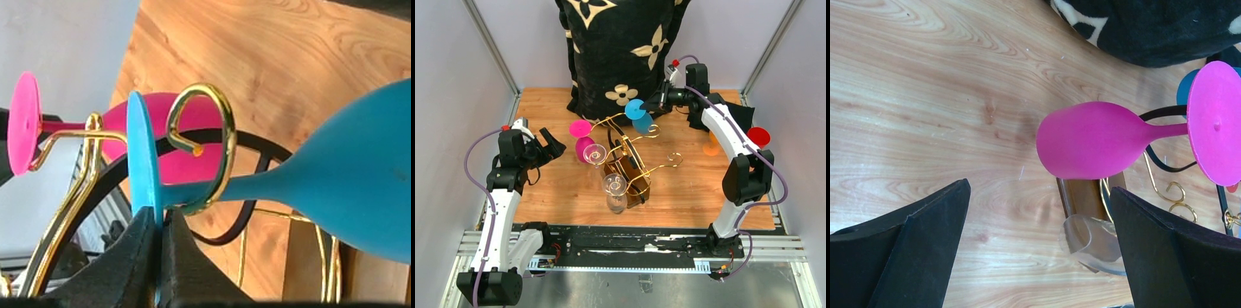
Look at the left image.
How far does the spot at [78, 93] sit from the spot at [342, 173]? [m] 0.740
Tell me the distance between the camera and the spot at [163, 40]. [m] 0.677
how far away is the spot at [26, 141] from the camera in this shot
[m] 0.317
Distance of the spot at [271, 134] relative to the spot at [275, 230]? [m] 0.100
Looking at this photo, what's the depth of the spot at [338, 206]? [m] 0.166
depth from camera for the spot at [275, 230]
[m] 0.481
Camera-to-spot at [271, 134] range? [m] 0.492
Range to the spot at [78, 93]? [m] 0.839
